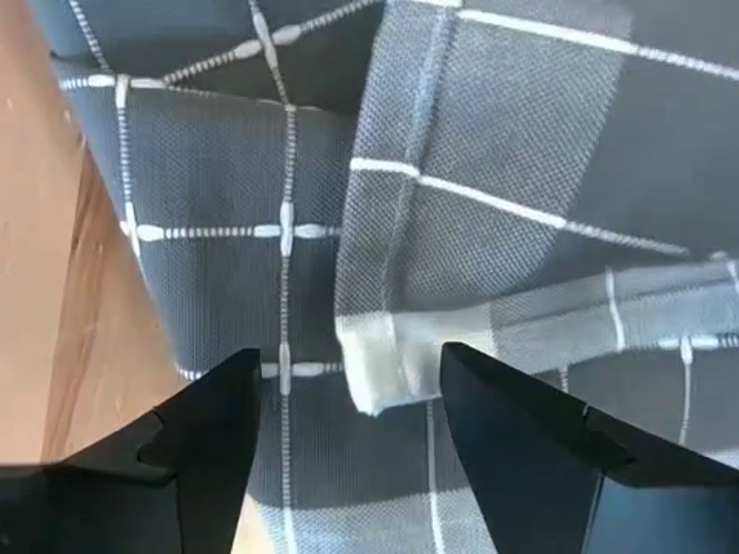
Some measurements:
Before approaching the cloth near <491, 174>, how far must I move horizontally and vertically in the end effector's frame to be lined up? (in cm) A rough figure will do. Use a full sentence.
In the gripper's frame, pointing the fingers straight at the cloth near <491, 174> calls for a shift of 3 cm right and 4 cm up.
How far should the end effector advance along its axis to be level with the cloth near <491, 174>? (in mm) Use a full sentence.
The fingertips would draw even with the cloth near <491, 174> after a forward move of 16 mm.
